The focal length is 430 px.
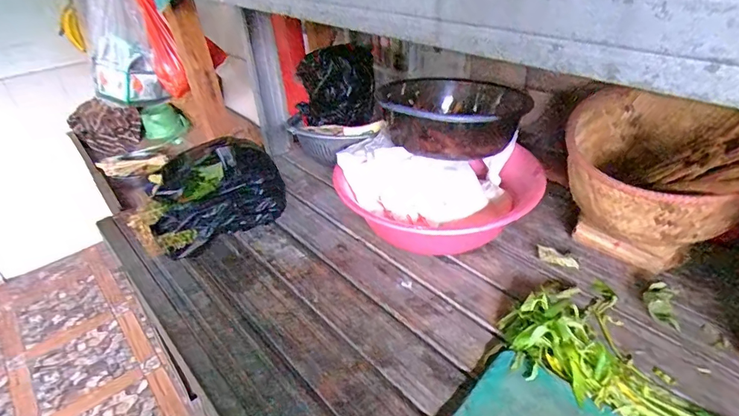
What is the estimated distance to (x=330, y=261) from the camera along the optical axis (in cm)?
74.8

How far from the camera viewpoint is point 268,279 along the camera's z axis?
0.714 meters

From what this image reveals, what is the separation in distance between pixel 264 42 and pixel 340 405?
97.0 centimetres

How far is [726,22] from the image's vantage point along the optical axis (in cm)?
21.6

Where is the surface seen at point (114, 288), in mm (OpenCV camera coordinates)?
(-1173, 370, 1966)

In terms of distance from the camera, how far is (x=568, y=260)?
70.1cm

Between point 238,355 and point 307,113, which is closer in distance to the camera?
point 238,355

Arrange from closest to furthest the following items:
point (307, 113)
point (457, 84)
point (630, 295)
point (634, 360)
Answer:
1. point (634, 360)
2. point (630, 295)
3. point (457, 84)
4. point (307, 113)

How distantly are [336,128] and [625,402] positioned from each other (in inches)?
26.89

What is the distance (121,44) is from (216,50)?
277 millimetres

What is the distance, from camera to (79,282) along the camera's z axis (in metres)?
1.971

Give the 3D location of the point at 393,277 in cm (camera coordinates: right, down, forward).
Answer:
(3.9, 11.3, 70.2)

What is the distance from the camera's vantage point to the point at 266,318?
0.644 metres

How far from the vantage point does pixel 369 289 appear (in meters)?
0.689

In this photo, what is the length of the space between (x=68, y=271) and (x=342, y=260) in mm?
1887

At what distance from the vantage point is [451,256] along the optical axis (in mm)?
730

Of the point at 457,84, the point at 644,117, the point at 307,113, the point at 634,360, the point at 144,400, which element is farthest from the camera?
the point at 144,400

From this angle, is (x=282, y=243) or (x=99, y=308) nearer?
(x=282, y=243)

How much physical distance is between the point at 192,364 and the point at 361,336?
0.764ft

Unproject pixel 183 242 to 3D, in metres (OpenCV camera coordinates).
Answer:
(-0.315, 0.058, 0.725)

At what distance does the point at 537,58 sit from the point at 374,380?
1.418 feet

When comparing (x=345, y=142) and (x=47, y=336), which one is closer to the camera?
(x=345, y=142)

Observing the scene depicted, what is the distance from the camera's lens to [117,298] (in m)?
1.935
